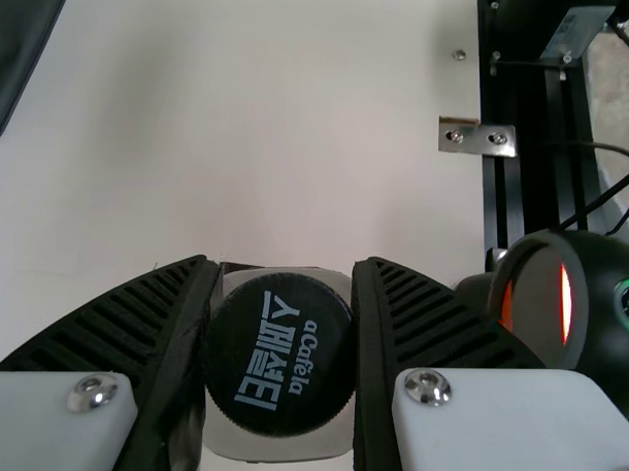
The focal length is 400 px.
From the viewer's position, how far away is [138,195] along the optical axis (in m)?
0.371

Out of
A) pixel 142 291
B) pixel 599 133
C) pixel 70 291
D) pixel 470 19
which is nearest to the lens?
pixel 142 291

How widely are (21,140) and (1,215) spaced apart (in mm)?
82

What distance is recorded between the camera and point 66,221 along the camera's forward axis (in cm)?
36.6

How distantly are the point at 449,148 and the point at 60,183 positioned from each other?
0.369m

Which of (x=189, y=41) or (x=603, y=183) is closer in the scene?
(x=603, y=183)

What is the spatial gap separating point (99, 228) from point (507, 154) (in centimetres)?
38.1

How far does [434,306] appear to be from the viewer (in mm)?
99

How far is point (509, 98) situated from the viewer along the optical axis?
15.52 inches

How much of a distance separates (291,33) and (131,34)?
0.178 m

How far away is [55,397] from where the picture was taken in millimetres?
65

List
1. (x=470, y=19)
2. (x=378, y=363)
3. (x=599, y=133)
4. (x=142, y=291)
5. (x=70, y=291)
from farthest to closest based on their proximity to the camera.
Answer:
1. (x=470, y=19)
2. (x=599, y=133)
3. (x=70, y=291)
4. (x=142, y=291)
5. (x=378, y=363)

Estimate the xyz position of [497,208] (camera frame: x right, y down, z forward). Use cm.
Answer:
(16.3, -2.4, 35.6)

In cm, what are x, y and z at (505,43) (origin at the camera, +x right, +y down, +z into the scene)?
(19.6, -19.6, 40.5)

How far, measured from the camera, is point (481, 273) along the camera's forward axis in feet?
1.015

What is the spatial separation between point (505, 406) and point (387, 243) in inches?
11.14

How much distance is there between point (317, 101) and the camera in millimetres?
396

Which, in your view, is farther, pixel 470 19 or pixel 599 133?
pixel 470 19

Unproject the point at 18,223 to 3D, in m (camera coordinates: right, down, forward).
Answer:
(-0.274, -0.011, 0.367)

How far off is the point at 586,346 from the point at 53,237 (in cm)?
40.4

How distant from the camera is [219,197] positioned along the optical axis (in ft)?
1.202

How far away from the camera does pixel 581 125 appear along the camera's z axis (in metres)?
0.379

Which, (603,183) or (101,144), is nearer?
(603,183)
